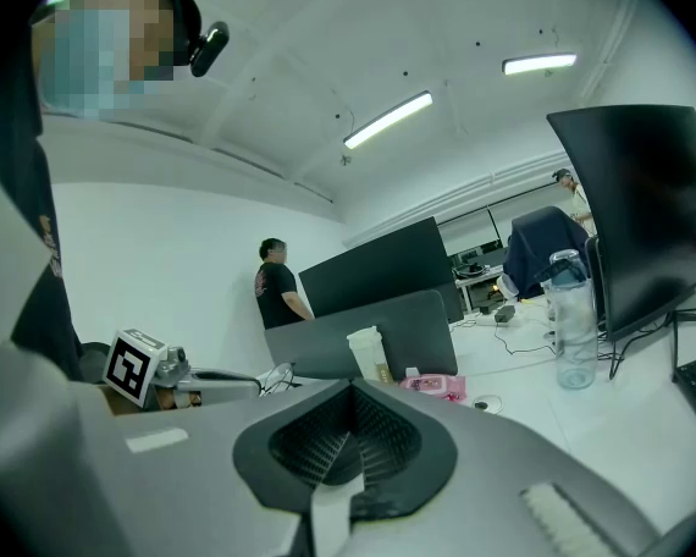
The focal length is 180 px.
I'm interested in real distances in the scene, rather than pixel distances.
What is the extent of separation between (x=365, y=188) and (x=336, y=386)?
377.0 cm

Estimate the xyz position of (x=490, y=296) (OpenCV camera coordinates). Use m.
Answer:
(2.611, 0.298, 2.861)

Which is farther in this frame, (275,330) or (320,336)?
(275,330)

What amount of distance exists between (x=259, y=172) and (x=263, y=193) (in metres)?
0.394

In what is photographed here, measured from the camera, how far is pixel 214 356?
1266 millimetres

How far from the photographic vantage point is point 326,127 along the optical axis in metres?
2.286

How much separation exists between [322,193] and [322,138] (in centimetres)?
123.3

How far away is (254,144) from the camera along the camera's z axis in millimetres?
2289

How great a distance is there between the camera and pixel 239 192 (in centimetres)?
209.4

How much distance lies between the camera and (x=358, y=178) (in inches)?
136.93

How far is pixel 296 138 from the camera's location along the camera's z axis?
93.53 inches

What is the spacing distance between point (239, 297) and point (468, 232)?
350.0 cm

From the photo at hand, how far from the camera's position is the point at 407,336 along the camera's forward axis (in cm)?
45.8

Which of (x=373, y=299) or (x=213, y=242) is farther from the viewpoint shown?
(x=213, y=242)

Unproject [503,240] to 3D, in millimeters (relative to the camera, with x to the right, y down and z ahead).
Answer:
(2523, -660, 2436)

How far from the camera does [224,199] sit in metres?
1.873

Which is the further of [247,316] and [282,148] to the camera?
[282,148]

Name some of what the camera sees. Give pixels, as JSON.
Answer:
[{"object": "bottle", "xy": [574, 326]}]
